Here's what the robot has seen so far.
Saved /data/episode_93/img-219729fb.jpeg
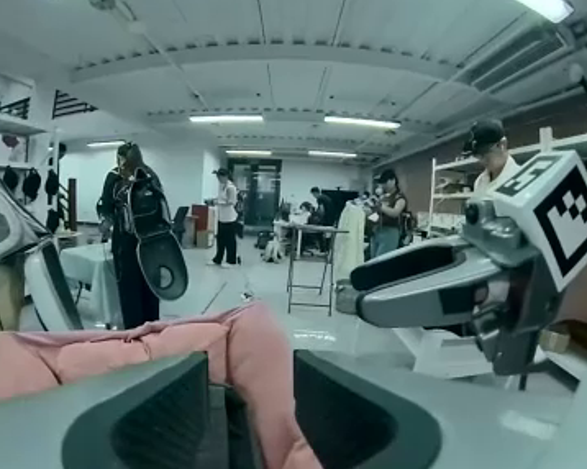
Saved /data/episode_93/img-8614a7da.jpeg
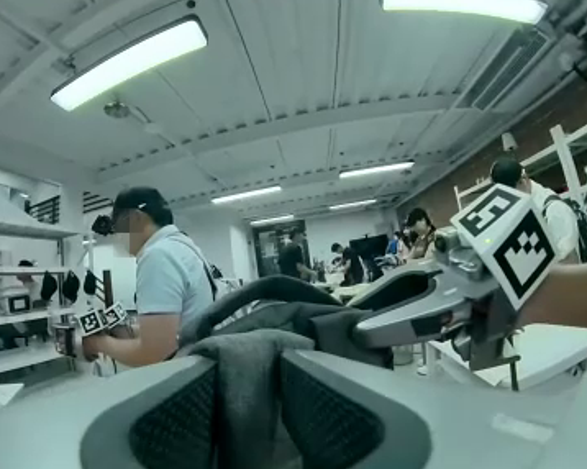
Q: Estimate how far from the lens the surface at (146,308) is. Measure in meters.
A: about 0.56 m
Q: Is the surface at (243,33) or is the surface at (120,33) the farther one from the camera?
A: the surface at (243,33)
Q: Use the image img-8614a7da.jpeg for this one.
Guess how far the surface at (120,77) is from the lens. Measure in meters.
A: about 1.17 m
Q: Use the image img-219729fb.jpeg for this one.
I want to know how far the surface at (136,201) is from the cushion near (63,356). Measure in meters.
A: about 1.28 m
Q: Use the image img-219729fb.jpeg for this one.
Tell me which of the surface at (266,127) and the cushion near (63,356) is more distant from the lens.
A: the surface at (266,127)
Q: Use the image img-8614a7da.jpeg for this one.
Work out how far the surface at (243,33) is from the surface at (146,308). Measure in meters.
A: about 1.92 m
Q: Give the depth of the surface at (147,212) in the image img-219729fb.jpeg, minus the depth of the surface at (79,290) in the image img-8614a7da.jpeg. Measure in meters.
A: -0.54 m
